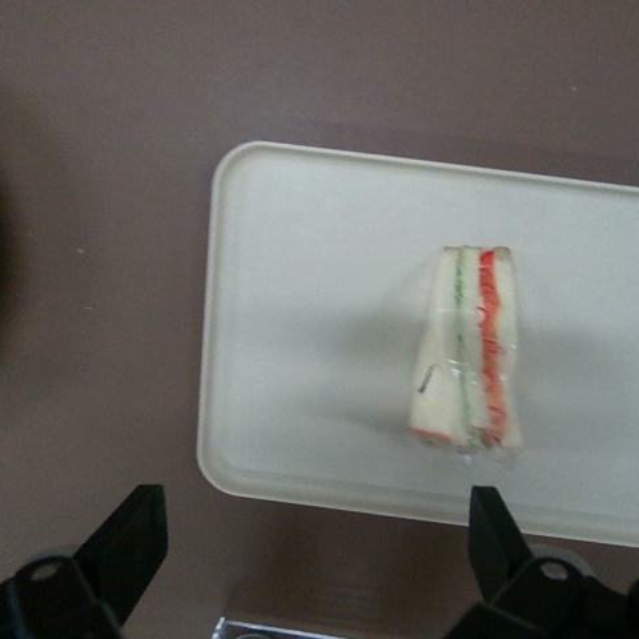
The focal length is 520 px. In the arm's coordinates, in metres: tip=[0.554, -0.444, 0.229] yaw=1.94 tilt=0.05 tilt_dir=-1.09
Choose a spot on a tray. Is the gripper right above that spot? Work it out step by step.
Tray: pixel (305, 294)
Where the gripper would land: (356, 345)
Gap right in the image ≈ -0.038 m
Gap up in the image ≈ 0.038 m
Image right, in the arm's axes = (cos(yaw), sin(yaw)) = (cos(1.94), sin(1.94)) = (-0.361, 0.933)
Image up, in the arm's axes = (-sin(yaw), cos(yaw)) = (-0.933, -0.361)
Move = gap right × image right + gap up × image up = -0.038 × (-0.361, 0.933) + 0.038 × (-0.933, -0.361) = (-0.022, -0.049) m
New position = tip + move = (0.554, -0.444) + (-0.022, -0.049) = (0.532, -0.493) m
Length of the move = √((-0.022)² + (-0.049)²) = 0.054 m
Lined up (within 0.02 m)? 0.054 ≥ 0.02, so no
